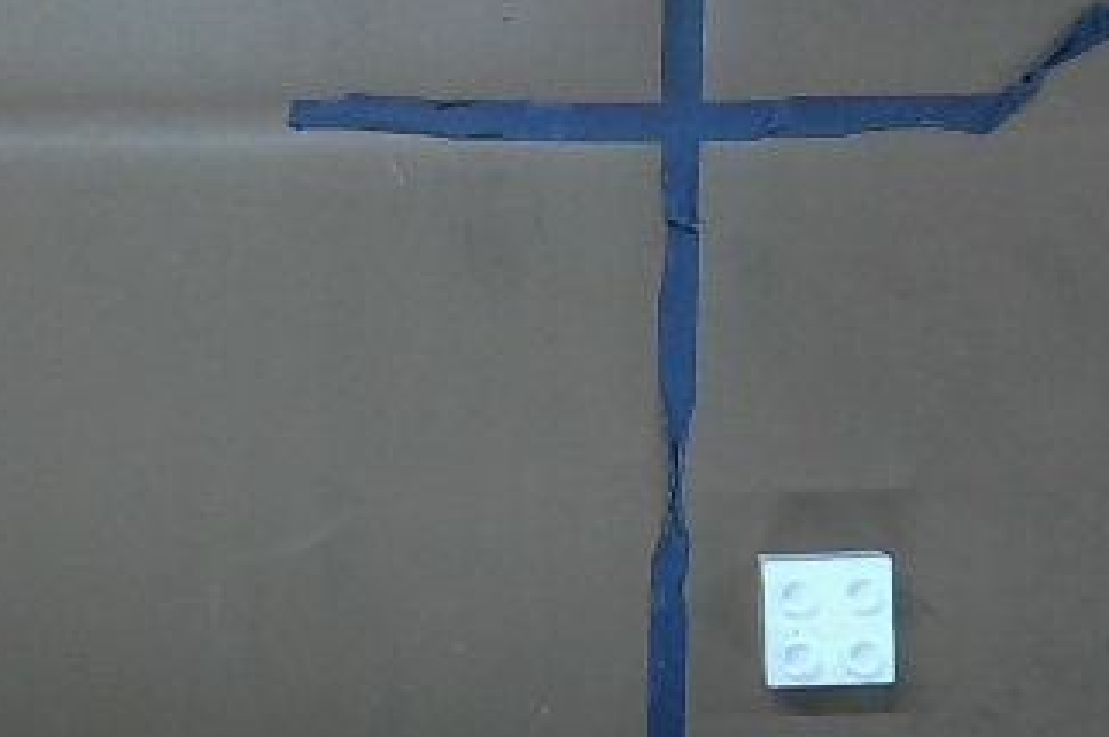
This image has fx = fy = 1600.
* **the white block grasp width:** 0.032 m
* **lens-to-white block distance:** 0.400 m
